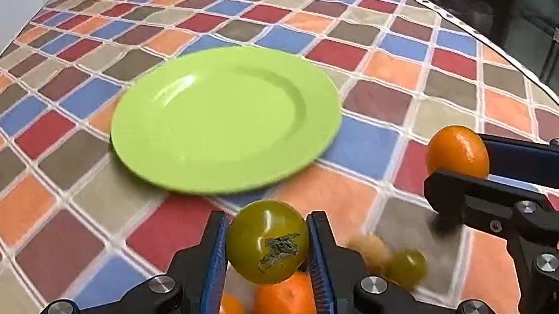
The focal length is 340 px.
Q1. Does the green fruit at 405,269 lie farther from the camera than the green tomato at 269,234, or closer to it?
A1. farther

Q2. Can you tell me if the green fruit at 405,269 is right or left of the green tomato at 269,234 in this shot?
A2. right

Q3. quick one: does the green fruit at 405,269 move right or left to get to the green plate at 222,118?
A3. left

Q4. depth check: moving the green fruit at 405,269 to the green plate at 222,118, does it go closer to the camera or farther from it?
A4. farther

Q5. In the wrist camera image, which vertical direction is the green fruit at 405,269 from the green plate at 222,118? Reply with down or up.
A5. down

